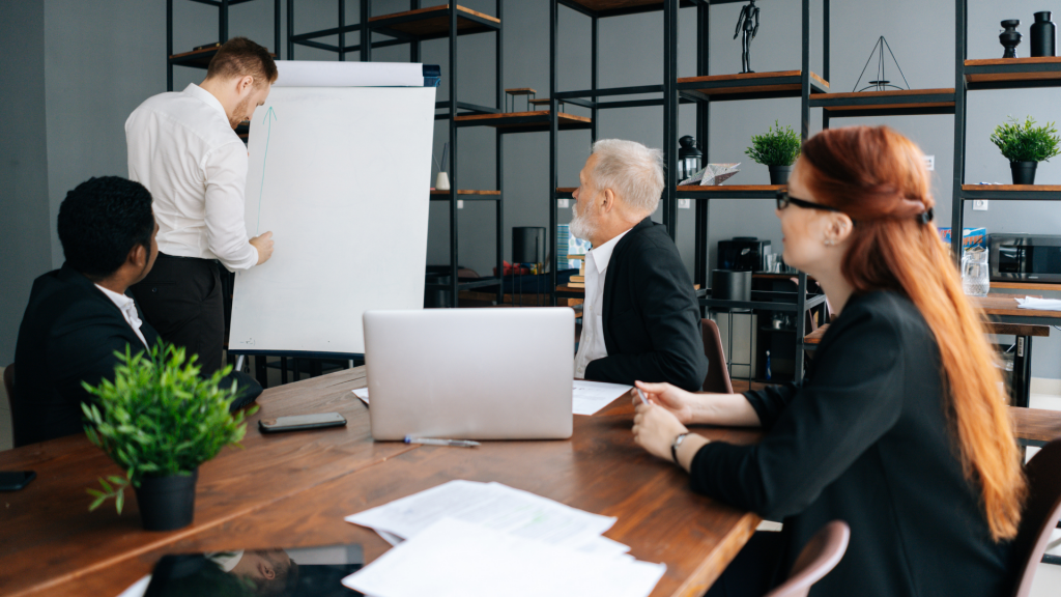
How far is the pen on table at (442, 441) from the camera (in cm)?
130.9
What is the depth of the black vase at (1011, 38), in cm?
308.0
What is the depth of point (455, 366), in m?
1.293
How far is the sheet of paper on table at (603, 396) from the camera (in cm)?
167.6
